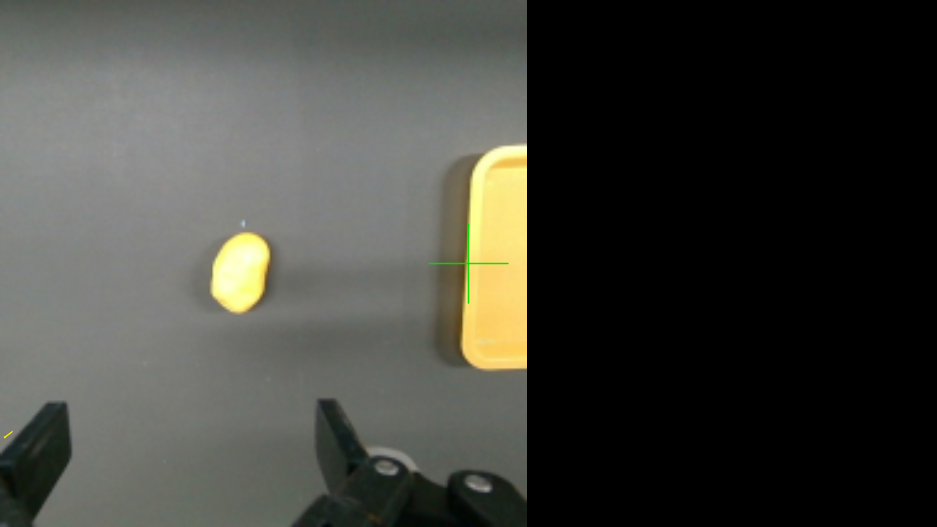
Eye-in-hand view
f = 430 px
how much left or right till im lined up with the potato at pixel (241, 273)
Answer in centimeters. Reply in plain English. The side offset from the fingertips to the potato at pixel (241, 273) works out to 3.2 centimetres to the right.
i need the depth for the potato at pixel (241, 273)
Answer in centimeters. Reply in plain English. The camera is separated from the potato at pixel (241, 273) by 47.9 centimetres.
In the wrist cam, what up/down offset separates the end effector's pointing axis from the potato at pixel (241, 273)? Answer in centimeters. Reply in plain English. According to the wrist camera, the potato at pixel (241, 273) sits relative to the claw's center line at 2.8 centimetres up.
